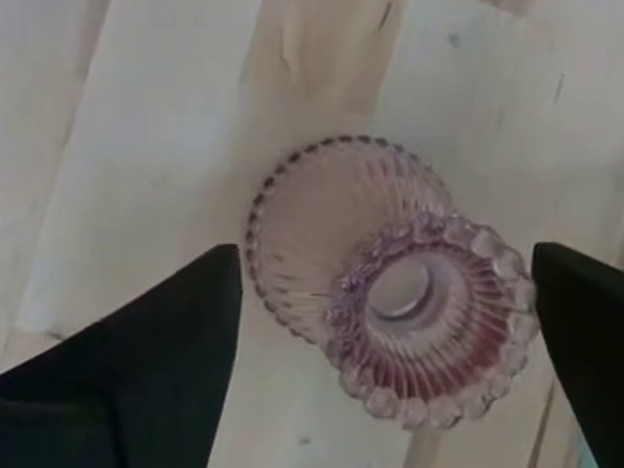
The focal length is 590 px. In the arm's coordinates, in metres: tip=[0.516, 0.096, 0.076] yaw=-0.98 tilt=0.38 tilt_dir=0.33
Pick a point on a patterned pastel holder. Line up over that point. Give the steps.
Patterned pastel holder: pixel (390, 280)
Going straight down, the gripper lands at: (402, 275)
Offset right in the picture ~ -0.002 m
Offset up in the picture ~ -0.001 m
Picture right, in the arm's axes = (cos(yaw), sin(yaw)) = (cos(-0.98), sin(-0.98)) = (0.557, -0.830)
Picture up, in the arm's axes = (-sin(yaw), cos(yaw)) = (0.830, 0.557)
Move = offset right * picture right + offset up * picture up = -0.002 * (0.557, -0.830) + (-0.001) * (0.830, 0.557) = (-0.002, 0.001) m
Target = tip + move = (0.516, 0.096) + (-0.002, 0.001) = (0.514, 0.097) m
Length of the move = sqrt((-0.002)**2 + 0.001**2) = 0.002 m
Already lined up (within 0.02 m)? 0.002 < 0.02, so yes
